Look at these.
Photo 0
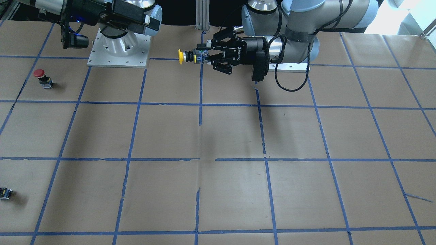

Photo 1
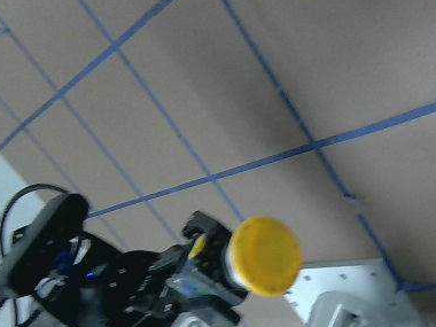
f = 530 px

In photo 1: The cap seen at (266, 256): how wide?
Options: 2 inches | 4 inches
2 inches
